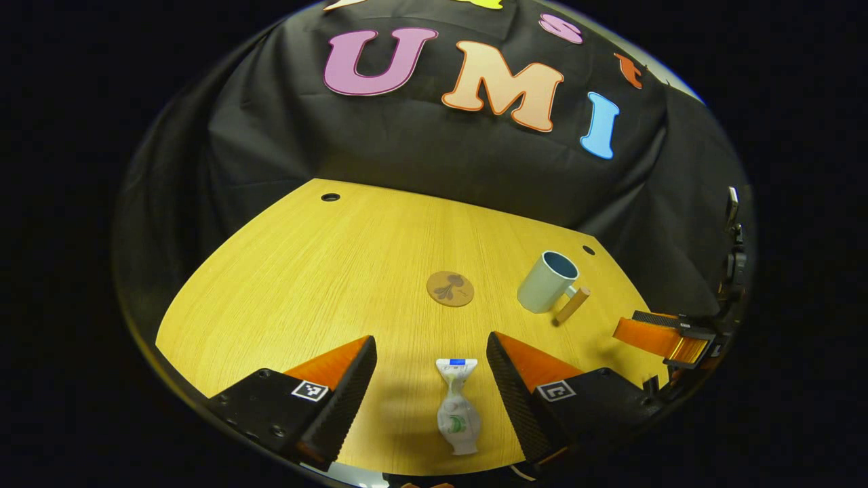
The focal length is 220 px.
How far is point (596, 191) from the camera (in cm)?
61.0
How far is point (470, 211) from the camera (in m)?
0.633
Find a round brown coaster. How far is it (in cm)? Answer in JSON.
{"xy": [450, 289], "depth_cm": 34.4}
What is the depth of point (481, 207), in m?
0.685
